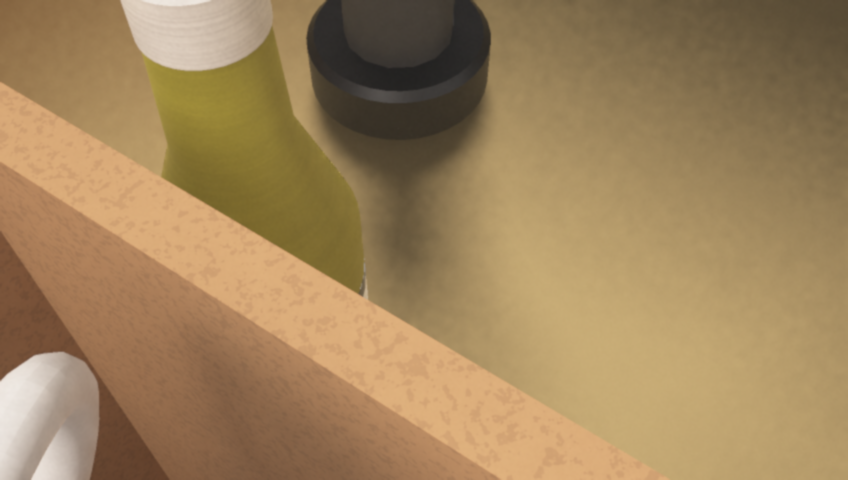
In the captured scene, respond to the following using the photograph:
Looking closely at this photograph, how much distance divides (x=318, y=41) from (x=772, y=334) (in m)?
0.26

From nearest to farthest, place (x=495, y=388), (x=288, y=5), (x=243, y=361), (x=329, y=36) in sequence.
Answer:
(x=495, y=388) < (x=243, y=361) < (x=329, y=36) < (x=288, y=5)

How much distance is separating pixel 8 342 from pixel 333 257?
3.32 inches

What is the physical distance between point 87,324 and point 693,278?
28.1cm

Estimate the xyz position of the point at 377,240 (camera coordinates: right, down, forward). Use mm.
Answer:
(-22, 0, 417)

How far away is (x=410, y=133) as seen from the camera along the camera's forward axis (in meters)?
0.44

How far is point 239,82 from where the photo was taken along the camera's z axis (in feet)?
0.62

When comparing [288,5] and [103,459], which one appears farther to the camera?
[288,5]

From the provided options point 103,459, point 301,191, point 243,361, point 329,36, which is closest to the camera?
point 243,361

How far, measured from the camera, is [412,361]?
0.14 m

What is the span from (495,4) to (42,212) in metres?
0.39

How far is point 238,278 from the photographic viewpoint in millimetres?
145

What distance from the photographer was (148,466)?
1.037 feet

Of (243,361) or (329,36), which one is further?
(329,36)

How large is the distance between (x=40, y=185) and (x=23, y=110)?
0.02 meters

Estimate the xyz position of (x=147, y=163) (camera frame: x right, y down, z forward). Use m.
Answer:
(-0.140, -0.039, 0.442)

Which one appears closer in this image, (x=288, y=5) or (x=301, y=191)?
(x=301, y=191)

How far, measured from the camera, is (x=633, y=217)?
0.43 meters

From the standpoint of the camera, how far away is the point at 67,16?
504 mm

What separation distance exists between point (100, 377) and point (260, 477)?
2.62 inches

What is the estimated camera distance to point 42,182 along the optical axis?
6.16 inches

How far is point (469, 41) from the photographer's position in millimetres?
444

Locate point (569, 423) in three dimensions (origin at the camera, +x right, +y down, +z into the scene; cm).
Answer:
(2.2, 2.8, 13.1)
